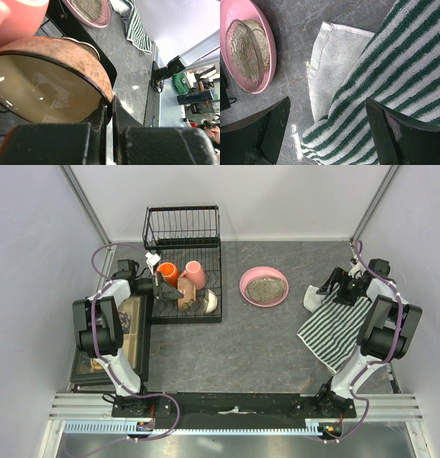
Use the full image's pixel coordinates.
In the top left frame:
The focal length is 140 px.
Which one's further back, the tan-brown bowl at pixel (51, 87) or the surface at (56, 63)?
The tan-brown bowl at pixel (51, 87).
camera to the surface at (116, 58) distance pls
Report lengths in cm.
~45.6 centimetres.
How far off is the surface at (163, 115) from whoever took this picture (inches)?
~25.9 inches.
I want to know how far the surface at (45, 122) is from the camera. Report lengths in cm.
~17.0 centimetres.
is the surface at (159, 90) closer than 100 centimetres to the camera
Yes.
